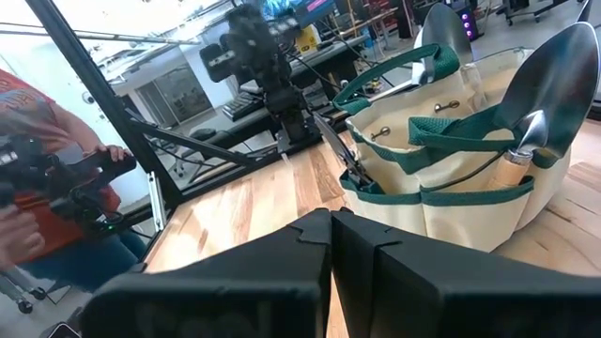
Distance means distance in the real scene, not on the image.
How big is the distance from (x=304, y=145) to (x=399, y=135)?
1.384 ft

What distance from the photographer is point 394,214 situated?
0.827ft

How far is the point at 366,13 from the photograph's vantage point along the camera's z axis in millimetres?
5014

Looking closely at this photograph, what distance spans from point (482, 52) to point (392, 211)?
412.9cm

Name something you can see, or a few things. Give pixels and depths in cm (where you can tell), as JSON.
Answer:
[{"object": "person", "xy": [92, 249]}, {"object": "beige gardening bag", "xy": [451, 161], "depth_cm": 21.9}]

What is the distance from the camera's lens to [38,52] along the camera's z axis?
11.029ft

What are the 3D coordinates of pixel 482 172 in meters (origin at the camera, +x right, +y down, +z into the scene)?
(0.130, 0.001, 0.219)

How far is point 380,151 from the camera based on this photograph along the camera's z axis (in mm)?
238

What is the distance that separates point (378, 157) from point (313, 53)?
1.063m

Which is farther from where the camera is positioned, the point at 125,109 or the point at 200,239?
the point at 125,109

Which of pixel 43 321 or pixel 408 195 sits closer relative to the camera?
pixel 408 195

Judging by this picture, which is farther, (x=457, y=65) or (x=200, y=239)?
(x=200, y=239)

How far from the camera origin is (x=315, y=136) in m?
0.744

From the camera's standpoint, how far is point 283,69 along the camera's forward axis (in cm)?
65.2

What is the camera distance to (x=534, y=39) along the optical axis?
3.179 meters

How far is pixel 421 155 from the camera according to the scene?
0.721 feet

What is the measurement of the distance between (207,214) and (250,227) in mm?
175

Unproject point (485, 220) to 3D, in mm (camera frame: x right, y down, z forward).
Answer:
(136, 37, 225)
